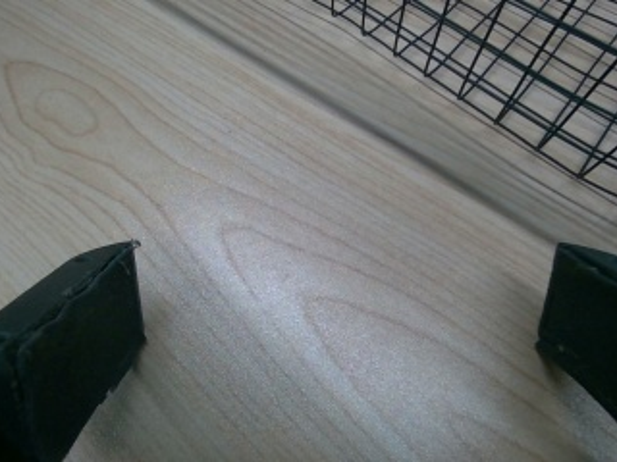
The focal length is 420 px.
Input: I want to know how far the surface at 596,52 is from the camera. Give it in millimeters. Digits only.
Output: 138
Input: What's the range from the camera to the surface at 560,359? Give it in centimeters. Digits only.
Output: 8.3
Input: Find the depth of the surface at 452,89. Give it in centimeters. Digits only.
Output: 13.1
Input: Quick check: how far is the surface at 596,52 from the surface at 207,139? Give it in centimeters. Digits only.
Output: 12.9
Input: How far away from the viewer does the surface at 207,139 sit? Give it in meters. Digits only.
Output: 0.122
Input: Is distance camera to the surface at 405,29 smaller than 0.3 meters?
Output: yes
